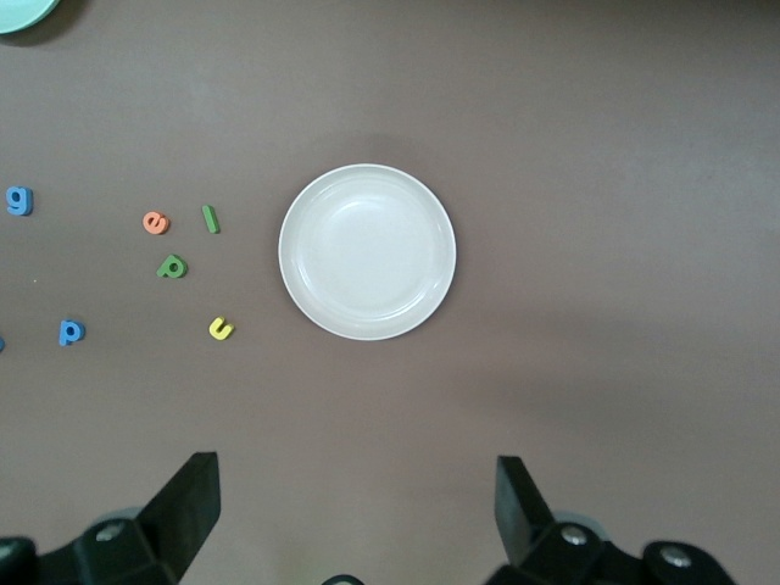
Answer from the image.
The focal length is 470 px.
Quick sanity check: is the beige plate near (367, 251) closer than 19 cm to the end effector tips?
No.
